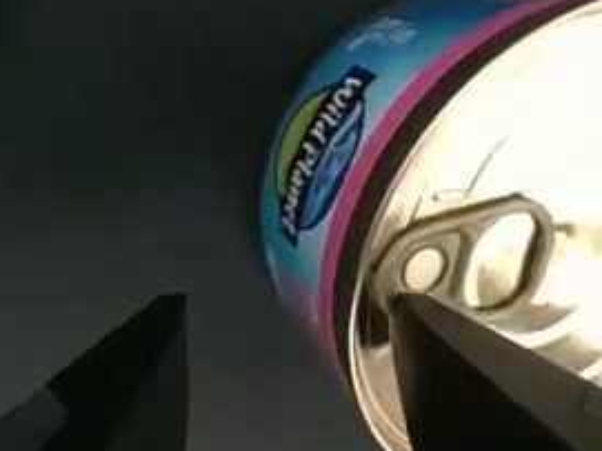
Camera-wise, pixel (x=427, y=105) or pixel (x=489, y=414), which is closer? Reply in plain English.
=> It looks like pixel (x=489, y=414) is nearer.
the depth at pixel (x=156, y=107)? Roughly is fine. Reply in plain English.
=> 122 mm from the camera.
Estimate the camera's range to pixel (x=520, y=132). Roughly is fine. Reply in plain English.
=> Roughly 101 mm from the viewpoint.
